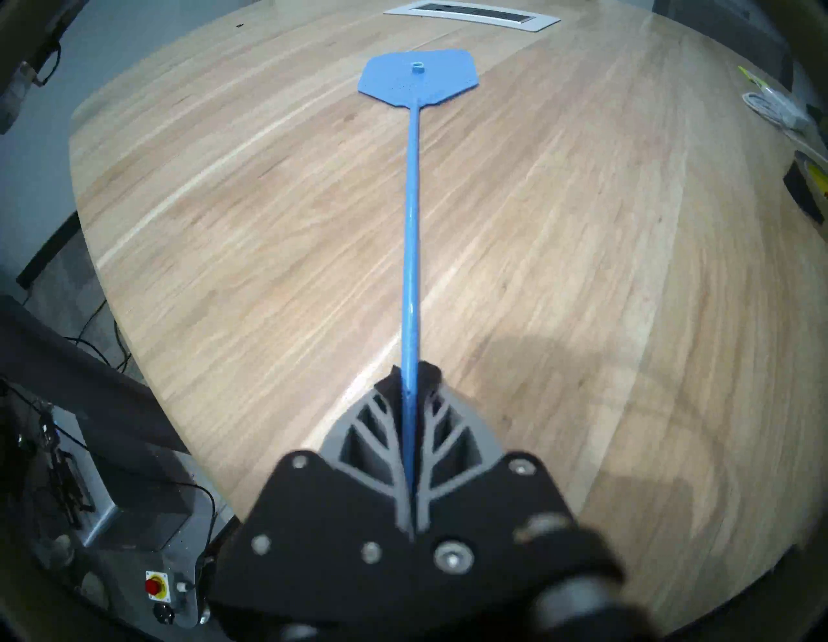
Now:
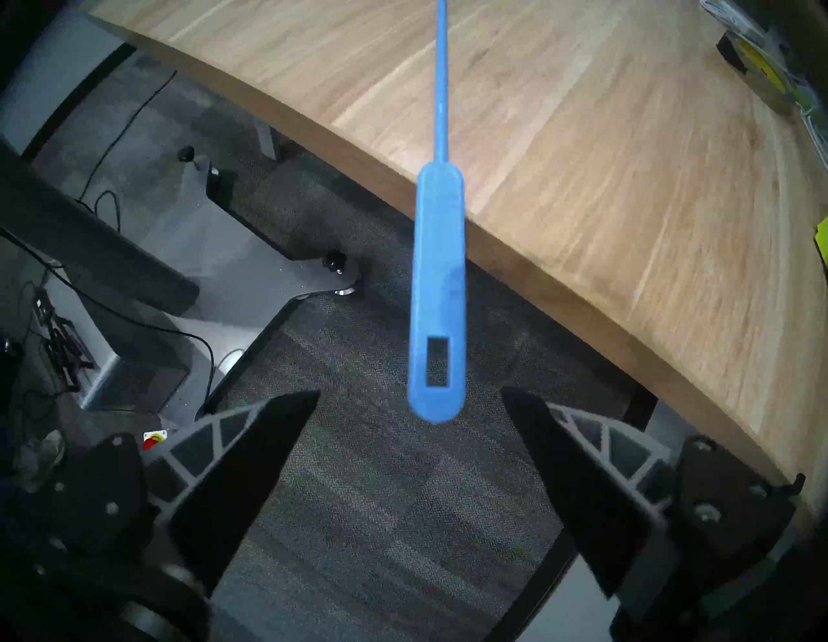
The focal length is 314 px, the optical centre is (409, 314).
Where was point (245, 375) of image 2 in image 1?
hidden
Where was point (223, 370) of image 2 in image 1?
[224, 518]
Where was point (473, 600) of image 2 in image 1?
out of view
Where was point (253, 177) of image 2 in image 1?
hidden
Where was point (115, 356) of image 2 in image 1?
[114, 506]
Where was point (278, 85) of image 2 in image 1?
[187, 412]
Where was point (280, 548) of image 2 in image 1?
out of view
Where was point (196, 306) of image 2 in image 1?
hidden
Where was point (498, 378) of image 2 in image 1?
hidden
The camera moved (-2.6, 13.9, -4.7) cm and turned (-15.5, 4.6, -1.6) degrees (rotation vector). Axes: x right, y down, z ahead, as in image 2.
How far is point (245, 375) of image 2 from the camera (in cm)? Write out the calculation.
Same point in image 1: hidden, so can't triangulate
Estimated depth ≈ 86.8 cm
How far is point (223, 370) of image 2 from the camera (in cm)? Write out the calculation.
Same point in image 1: (224, 518)
Lens distortion: too large to triangulate
Estimated depth ≈ 78.0 cm
